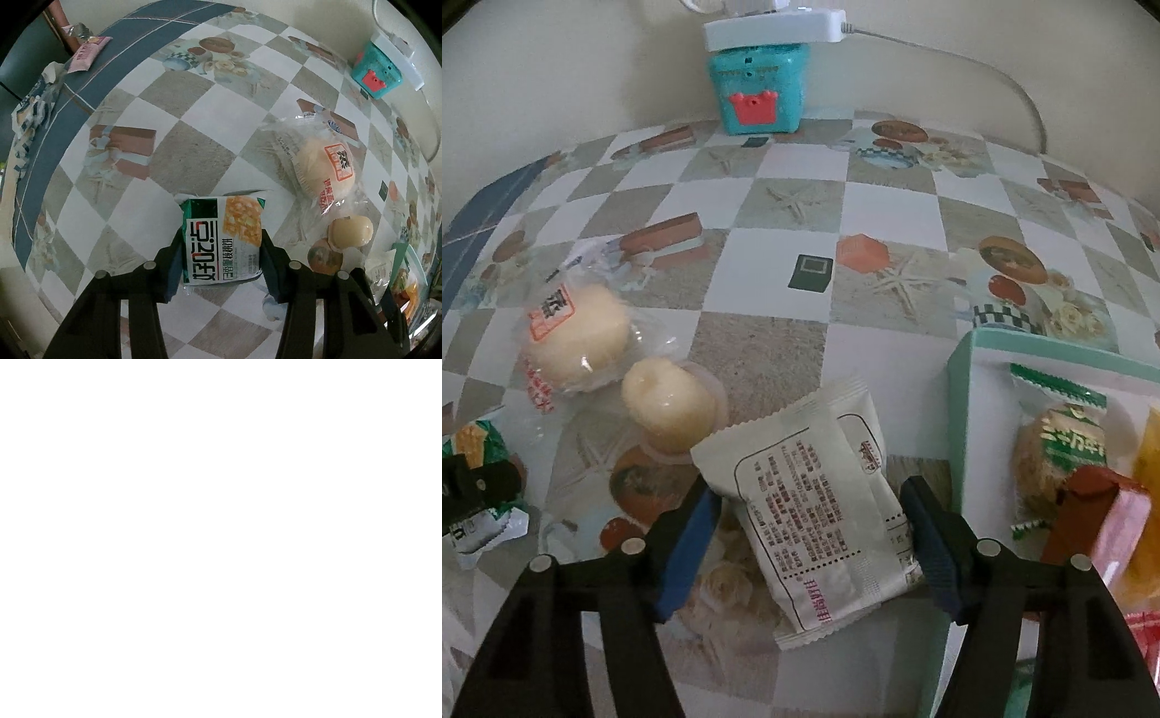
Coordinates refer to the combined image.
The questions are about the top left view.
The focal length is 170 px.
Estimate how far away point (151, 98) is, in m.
0.155
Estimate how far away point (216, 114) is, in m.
0.154
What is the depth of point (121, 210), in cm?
13.6
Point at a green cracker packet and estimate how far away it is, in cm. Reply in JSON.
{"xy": [222, 237], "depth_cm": 9.9}
